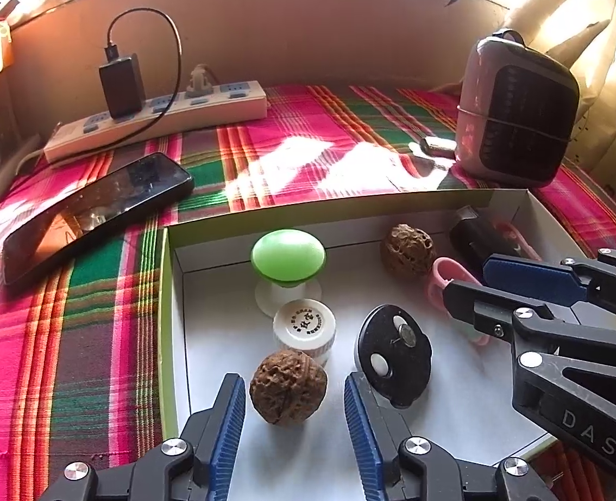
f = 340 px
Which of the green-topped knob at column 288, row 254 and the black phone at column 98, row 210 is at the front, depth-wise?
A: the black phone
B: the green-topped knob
B
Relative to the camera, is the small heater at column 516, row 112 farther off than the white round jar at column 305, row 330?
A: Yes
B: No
A
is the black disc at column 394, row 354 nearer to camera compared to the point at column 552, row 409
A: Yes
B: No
B
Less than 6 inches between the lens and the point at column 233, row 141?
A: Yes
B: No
B
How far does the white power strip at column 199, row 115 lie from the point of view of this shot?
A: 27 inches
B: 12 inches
B
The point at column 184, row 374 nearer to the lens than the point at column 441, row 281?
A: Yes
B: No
A
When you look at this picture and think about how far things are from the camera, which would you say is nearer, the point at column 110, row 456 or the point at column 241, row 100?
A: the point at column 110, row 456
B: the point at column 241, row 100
A
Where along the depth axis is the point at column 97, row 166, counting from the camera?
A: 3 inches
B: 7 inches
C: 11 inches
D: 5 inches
C
